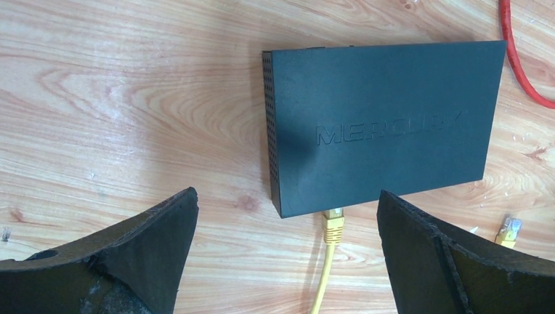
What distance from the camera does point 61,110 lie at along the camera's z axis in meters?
0.170

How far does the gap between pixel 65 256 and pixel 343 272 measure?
22.3 cm

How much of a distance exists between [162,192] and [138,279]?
111 mm

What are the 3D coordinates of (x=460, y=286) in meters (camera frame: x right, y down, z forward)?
(0.046, 0.033, 0.076)

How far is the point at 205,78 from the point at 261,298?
6.65 inches

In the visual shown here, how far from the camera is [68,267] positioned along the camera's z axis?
64 mm

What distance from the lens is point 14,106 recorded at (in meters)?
0.164

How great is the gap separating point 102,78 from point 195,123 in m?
0.053

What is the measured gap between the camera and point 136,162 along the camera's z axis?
0.188m

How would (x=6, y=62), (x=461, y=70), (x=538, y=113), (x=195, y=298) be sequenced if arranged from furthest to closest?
(x=538, y=113) → (x=195, y=298) → (x=461, y=70) → (x=6, y=62)

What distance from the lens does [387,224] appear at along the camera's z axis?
13.1cm

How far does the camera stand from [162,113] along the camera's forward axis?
0.602 feet

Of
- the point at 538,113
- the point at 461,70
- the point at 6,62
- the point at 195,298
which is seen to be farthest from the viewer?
the point at 538,113

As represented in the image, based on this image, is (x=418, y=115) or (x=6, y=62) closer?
(x=6, y=62)

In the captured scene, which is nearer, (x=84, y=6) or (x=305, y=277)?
(x=84, y=6)

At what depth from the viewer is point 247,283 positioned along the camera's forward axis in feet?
0.771

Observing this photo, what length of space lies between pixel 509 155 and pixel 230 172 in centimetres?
24.0

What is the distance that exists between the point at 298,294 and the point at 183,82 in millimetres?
182

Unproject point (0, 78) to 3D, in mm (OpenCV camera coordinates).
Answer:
(-137, -39, 160)

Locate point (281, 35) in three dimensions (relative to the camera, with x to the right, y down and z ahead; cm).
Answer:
(0.2, -7.2, 18.7)

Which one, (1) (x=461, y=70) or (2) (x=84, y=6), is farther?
(1) (x=461, y=70)

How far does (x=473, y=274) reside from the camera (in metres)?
0.071

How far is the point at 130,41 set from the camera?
0.168 metres
